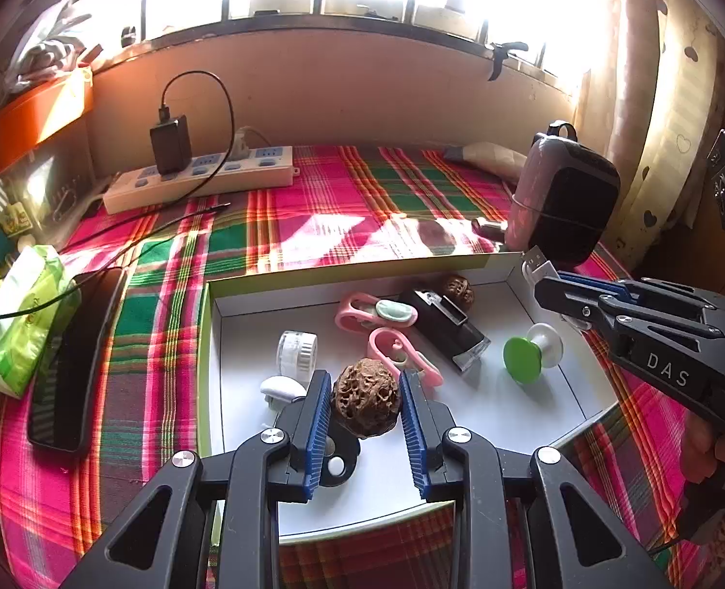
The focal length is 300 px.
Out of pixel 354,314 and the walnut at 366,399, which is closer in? the walnut at 366,399
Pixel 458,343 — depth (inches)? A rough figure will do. 7 inches
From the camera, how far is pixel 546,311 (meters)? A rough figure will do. 0.20 meters
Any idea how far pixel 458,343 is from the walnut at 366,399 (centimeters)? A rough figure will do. 10 centimeters
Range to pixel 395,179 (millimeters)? 363 millimeters
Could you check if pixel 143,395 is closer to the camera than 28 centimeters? yep
